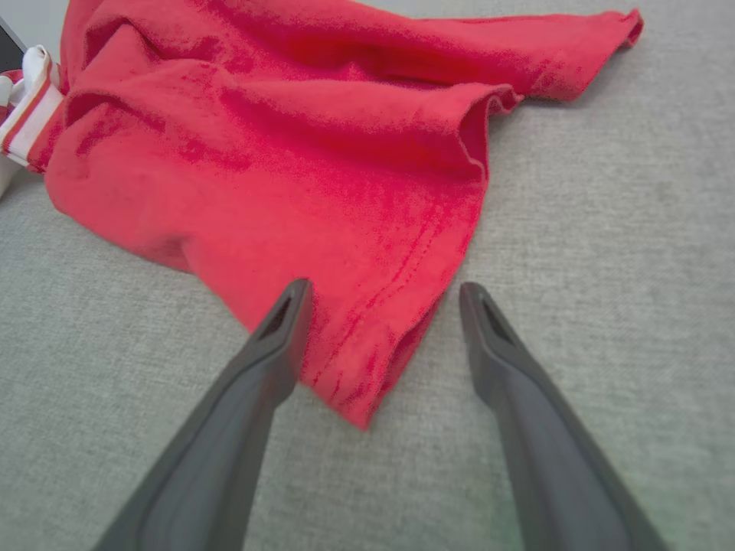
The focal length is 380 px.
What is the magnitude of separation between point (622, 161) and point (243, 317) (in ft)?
0.450

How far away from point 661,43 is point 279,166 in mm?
182

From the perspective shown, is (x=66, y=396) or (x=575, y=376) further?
(x=66, y=396)

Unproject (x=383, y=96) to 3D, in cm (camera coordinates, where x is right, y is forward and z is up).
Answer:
(0.6, 12.8, 6.2)

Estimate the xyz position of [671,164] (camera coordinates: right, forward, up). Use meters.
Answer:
(0.100, 0.114, 0.036)

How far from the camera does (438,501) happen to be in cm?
8.4

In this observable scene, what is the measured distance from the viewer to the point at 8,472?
0.407 ft

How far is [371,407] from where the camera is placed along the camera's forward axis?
94mm

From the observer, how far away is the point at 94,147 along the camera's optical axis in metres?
0.171

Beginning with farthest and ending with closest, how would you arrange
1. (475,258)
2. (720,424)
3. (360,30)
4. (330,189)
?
(360,30) > (330,189) > (475,258) > (720,424)

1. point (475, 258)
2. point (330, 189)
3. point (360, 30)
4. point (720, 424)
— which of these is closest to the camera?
point (720, 424)

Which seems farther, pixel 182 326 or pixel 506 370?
pixel 182 326

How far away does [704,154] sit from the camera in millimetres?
114

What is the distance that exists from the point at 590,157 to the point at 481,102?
0.146 feet

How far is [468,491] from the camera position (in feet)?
0.274

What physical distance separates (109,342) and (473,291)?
12.9cm

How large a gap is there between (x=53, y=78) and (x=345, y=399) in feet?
0.942

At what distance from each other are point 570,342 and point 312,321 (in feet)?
0.233

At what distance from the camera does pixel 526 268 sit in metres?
0.108

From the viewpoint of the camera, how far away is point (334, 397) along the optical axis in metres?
0.097

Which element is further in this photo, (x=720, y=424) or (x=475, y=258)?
(x=475, y=258)

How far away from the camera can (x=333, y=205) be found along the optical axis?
144mm

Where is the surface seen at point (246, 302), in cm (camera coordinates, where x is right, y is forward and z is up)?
(-3.9, 12.4, -0.9)
